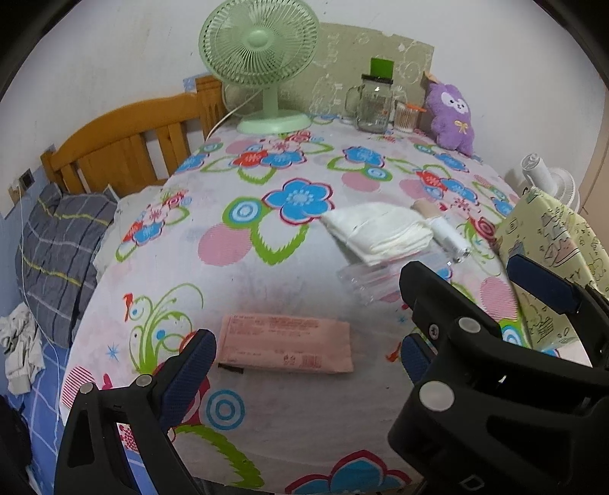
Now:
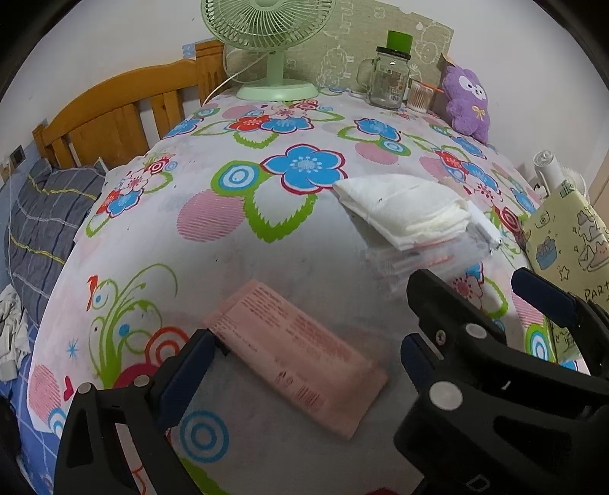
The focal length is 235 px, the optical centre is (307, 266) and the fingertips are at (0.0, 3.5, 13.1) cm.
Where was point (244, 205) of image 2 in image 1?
[251, 236]
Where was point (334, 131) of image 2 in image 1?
[324, 164]
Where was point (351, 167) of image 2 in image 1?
[338, 198]
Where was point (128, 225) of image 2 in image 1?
[155, 252]
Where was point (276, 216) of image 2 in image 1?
[276, 244]
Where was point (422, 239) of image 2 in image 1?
[387, 256]
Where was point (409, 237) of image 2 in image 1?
[377, 255]
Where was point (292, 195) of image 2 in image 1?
[289, 226]
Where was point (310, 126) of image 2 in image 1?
[303, 160]
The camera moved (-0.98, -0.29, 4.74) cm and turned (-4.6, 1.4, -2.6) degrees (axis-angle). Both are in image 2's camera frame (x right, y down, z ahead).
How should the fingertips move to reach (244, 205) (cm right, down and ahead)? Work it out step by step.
Same point in image 1: (251, 236)
Lens distortion: small
Corrected for the turn = (251, 236) rotated by (4.6, -1.4, 2.6) degrees = (246, 214)
Shift in y = 214 − 205 = 9 px, too small to triangulate
Depth ≈ 17.5 cm
Right of the camera ≈ -4.9 cm
Down from the camera ≈ -4.7 cm
From the fingertips = (right, down, depth) − fingertips = (-4.9, -4.7, 17.5) − (0.0, 3.5, 13.1) = (-4.9, -8.2, 4.4) cm
If I closed now, would that point be between the fingertips? no
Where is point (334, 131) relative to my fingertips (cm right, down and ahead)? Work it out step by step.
Same point in image 1: (324, 164)
Lens distortion: too large to triangulate
Depth ≈ 27.5 cm
Right of the camera ≈ 3.6 cm
Down from the camera ≈ -17.9 cm
From the fingertips = (right, down, depth) − fingertips = (3.6, -17.9, 27.5) − (0.0, 3.5, 13.1) = (3.6, -21.4, 14.4) cm
If I closed now, would that point be between the fingertips? no
